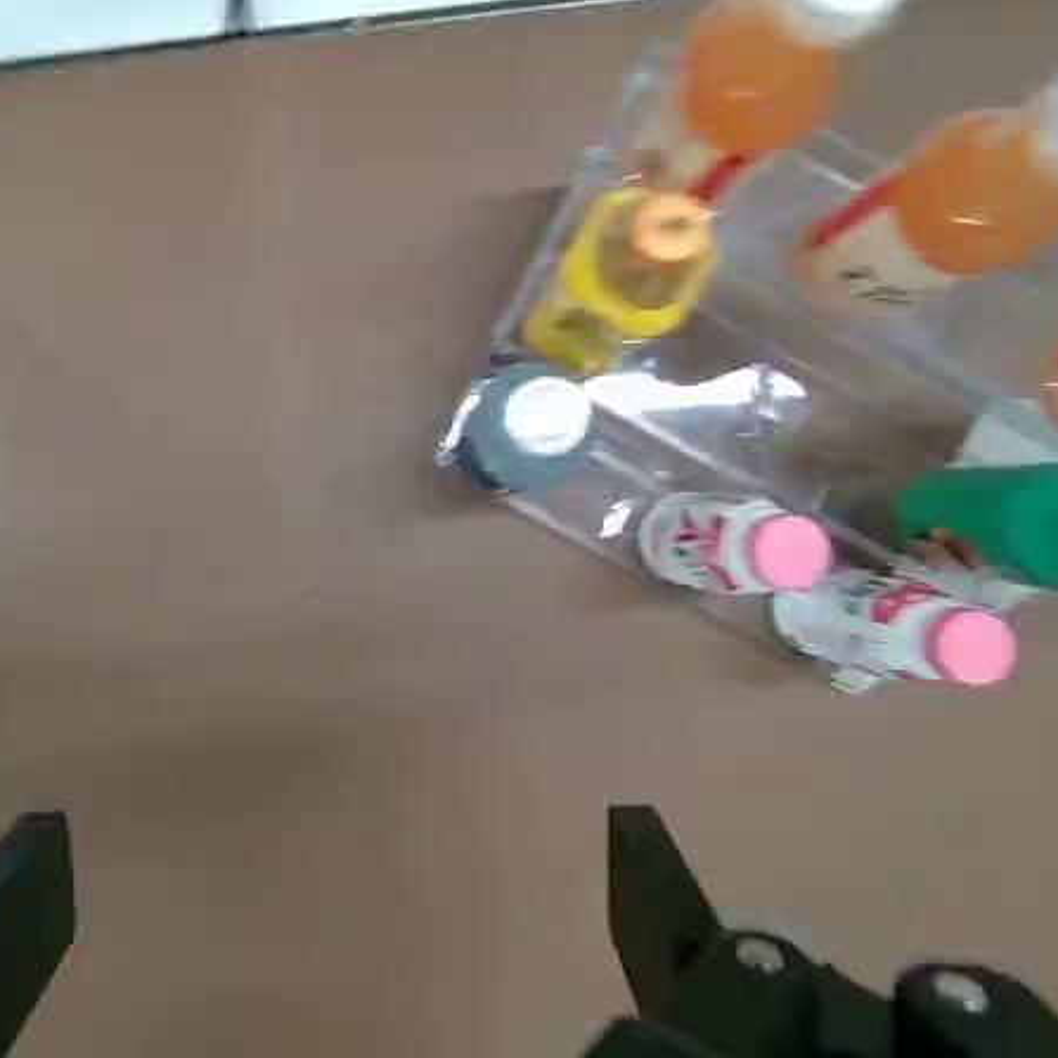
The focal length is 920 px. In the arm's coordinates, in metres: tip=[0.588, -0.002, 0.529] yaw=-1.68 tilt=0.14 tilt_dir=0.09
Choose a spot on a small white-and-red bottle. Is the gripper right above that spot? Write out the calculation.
Small white-and-red bottle: pixel (713, 543)
Going straight down, the gripper lands at: (410, 586)
Error right in the picture ≈ 0.177 m
Error up in the picture ≈ 0.036 m
Picture right, in the arm's axes = (cos(yaw), sin(yaw)) = (cos(-1.68), sin(-1.68)) = (-0.109, -0.994)
Picture up, in the arm's axes = (-sin(yaw), cos(yaw)) = (0.994, -0.109)
Move = error right · picture right + error up · picture up = 0.177 · (-0.109, -0.994) + 0.036 · (0.994, -0.109) = (0.016, -0.180) m
Goal = tip + move = (0.588, -0.002) + (0.016, -0.180) = (0.604, -0.182) m
Length of the move = √(0.016² + (-0.180)²) = 0.181 m
Lined up (within 0.02 m)? 0.181 ≥ 0.02, so no
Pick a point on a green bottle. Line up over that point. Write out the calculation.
Green bottle: pixel (1054, 524)
Going straight down, the gripper lands at: (410, 586)
Error right in the picture ≈ 0.321 m
Error up in the picture ≈ 0.045 m
Picture right, in the arm's axes = (cos(yaw), sin(yaw)) = (cos(-1.68), sin(-1.68)) = (-0.109, -0.994)
Picture up, in the arm's axes = (-sin(yaw), cos(yaw)) = (0.994, -0.109)
Move = error right · picture right + error up · picture up = 0.321 · (-0.109, -0.994) + 0.045 · (0.994, -0.109) = (0.010, -0.324) m
Goal = tip + move = (0.588, -0.002) + (0.010, -0.324) = (0.598, -0.326) m
Length of the move = √(0.010² + (-0.324)²) = 0.324 m
Lined up already (within 0.02 m)? 0.324 ≥ 0.02, so no
